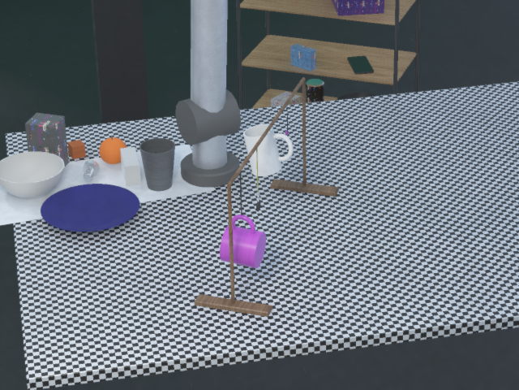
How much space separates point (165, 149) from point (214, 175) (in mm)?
134

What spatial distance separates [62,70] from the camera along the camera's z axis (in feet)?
20.27

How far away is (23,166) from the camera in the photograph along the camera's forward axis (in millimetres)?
3486

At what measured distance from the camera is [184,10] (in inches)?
266.34

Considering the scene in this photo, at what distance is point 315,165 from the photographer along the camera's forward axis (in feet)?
11.58

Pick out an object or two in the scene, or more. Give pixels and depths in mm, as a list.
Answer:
- cup (158, 162): 3382 mm
- cube (76, 149): 3577 mm

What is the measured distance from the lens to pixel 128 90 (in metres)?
5.47

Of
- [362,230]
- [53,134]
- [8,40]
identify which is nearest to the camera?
[362,230]

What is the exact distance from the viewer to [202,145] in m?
3.42

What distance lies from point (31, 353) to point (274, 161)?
0.67 meters

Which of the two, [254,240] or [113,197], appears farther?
[113,197]

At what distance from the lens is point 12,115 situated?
18.984ft

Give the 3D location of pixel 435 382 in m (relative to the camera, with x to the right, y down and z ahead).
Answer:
(0.504, 0.537, 4.140)

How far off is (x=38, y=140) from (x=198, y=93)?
42.7cm

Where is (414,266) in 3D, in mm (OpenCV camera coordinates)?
(334, 153, 3105)

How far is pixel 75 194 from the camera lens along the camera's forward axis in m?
3.40

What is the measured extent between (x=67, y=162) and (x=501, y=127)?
3.625 ft

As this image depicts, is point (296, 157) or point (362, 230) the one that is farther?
point (296, 157)
